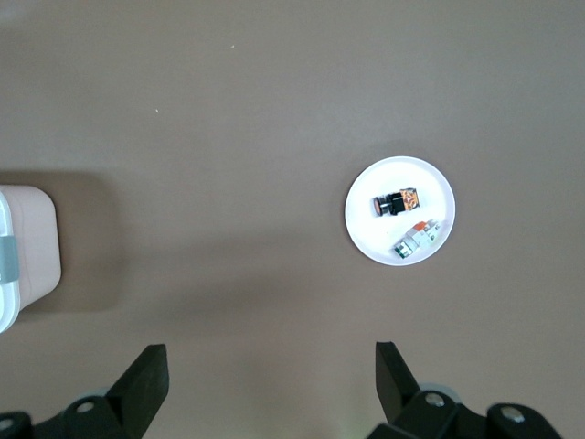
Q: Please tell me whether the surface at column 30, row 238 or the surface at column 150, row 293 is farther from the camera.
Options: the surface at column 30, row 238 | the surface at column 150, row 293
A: the surface at column 150, row 293
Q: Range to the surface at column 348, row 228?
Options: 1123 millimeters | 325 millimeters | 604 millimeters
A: 604 millimeters
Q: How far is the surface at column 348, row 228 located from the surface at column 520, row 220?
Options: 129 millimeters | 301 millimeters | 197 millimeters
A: 301 millimeters
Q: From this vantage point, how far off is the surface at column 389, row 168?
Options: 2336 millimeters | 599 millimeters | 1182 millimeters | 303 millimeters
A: 599 millimeters
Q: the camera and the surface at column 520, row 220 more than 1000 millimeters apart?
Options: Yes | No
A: No
